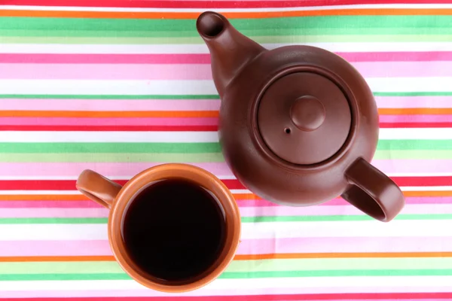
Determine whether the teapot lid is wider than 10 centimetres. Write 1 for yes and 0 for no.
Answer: 0
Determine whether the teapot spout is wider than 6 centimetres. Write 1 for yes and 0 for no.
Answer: 0
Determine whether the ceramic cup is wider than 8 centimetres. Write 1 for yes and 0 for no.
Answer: 1
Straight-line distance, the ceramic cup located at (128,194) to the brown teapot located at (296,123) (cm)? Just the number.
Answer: 12.0
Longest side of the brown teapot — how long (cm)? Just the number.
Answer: 17.8
